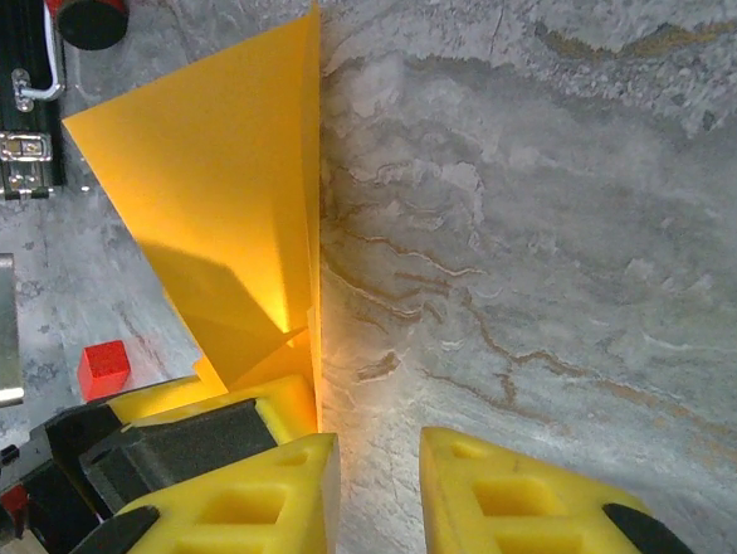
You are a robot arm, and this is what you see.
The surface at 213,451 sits 14.3 centimeters from the camera.
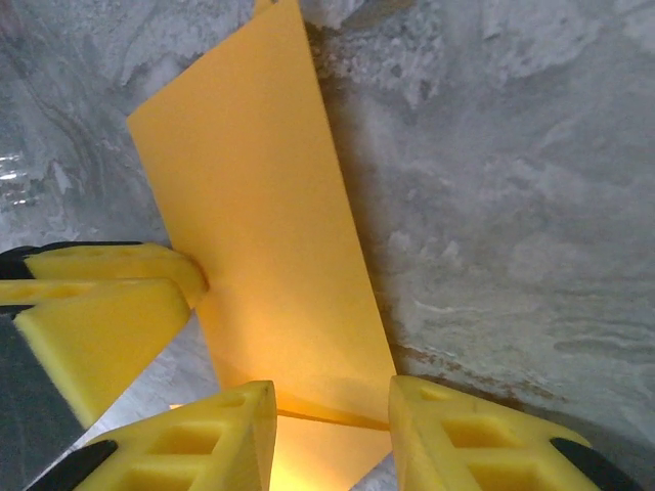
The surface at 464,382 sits 8.7 centimeters from the camera.
